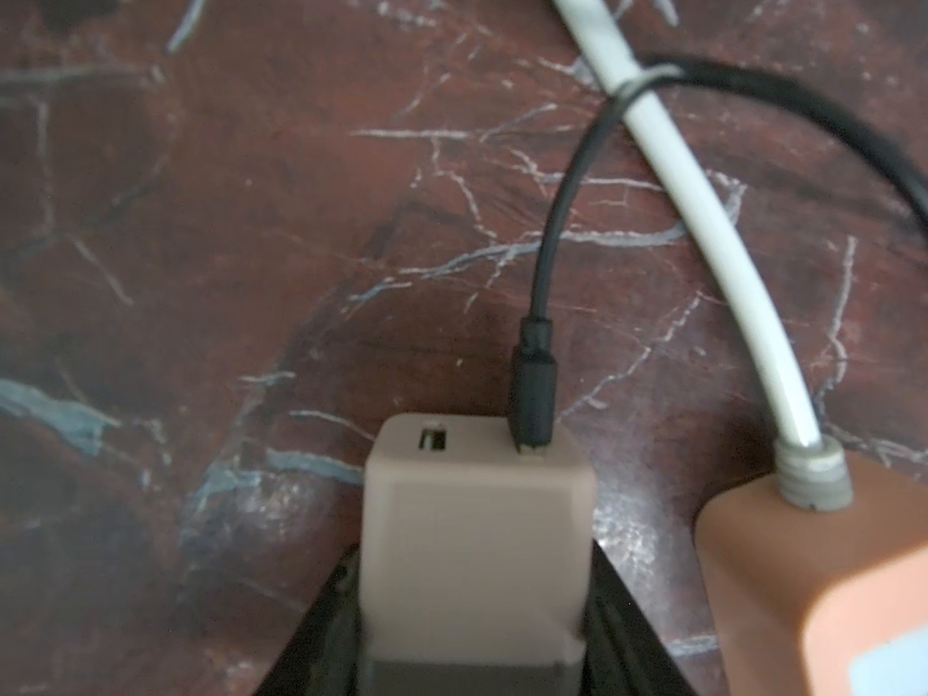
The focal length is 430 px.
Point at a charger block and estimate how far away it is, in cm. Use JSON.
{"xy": [476, 553], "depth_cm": 7.0}
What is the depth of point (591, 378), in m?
0.100
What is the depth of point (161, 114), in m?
0.086
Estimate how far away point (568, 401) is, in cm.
10.0
